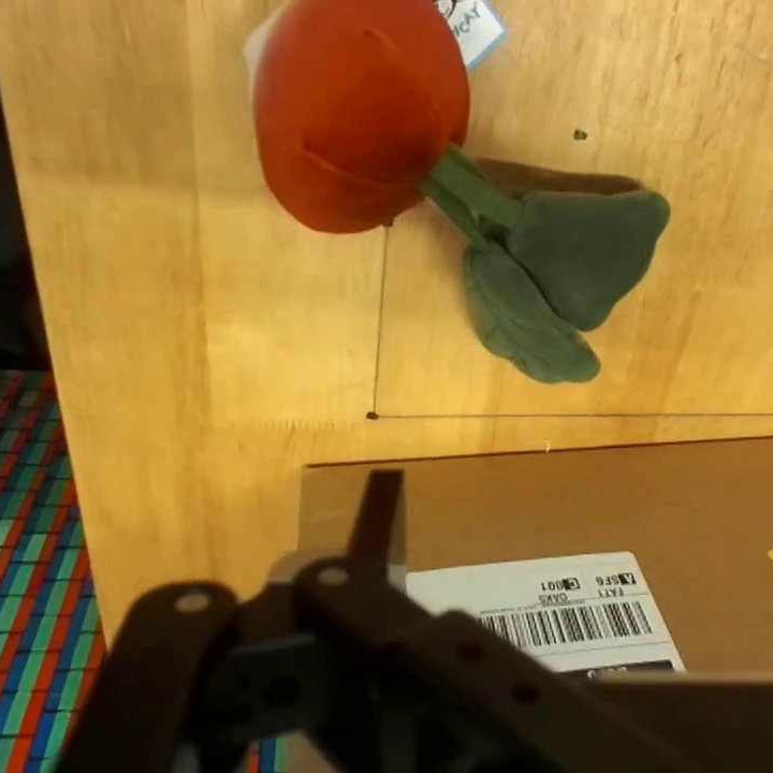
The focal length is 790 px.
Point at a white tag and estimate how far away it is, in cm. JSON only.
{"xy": [568, 604], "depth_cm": 32.9}
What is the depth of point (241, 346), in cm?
36.2
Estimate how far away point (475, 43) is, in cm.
29.8
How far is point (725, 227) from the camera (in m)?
0.36
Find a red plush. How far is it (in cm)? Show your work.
Location: (363, 92)
Opposite edges: (254, 116), (468, 116)
Span in pixels = 468 − 254 = 214 px
True span ≈ 7.0 cm
Distance = focal length × true span / span in pixels = 790 × 7.0 / 214 = 25.8 cm
